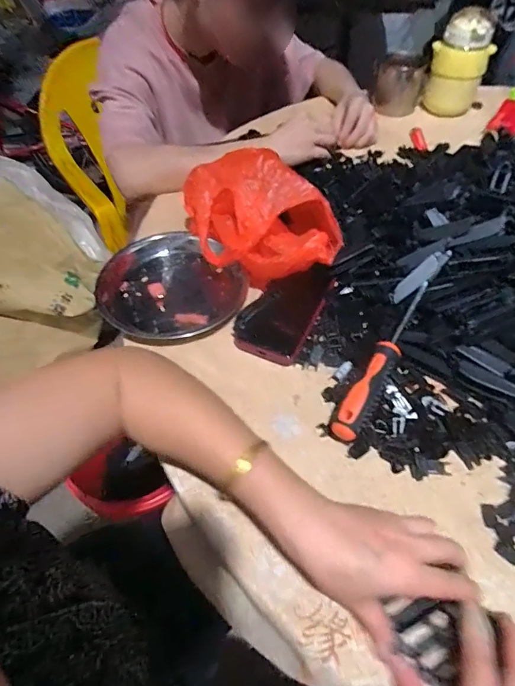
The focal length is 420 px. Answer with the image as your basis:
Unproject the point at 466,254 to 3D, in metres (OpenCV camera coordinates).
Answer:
(0.240, -0.102, 0.482)

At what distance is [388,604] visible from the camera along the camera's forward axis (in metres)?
0.332

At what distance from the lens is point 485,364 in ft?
1.426

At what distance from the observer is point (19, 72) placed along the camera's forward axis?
4.343 ft

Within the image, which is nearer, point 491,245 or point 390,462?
point 390,462

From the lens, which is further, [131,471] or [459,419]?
[131,471]

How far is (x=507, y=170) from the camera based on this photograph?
607 millimetres

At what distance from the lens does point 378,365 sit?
42.3 centimetres

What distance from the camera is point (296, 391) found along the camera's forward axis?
455mm

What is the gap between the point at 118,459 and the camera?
1.057 m

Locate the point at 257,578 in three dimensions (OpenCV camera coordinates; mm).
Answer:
(0, 196, 347)

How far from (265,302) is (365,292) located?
0.399ft

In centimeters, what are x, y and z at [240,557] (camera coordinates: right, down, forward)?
(-1.5, 18.3, 35.8)

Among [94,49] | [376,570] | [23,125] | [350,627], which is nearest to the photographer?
[376,570]

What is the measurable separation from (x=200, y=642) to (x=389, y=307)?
0.444 meters

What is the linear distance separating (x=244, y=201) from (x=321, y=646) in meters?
0.441

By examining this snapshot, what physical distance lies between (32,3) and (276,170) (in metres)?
1.294

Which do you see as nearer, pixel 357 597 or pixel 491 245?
pixel 357 597

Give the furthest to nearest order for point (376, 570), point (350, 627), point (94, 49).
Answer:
point (94, 49) → point (350, 627) → point (376, 570)

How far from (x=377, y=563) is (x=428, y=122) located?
905 mm

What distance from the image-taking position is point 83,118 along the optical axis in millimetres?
1110

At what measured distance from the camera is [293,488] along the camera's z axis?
1.037 ft

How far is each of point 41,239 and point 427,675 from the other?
41.76 inches
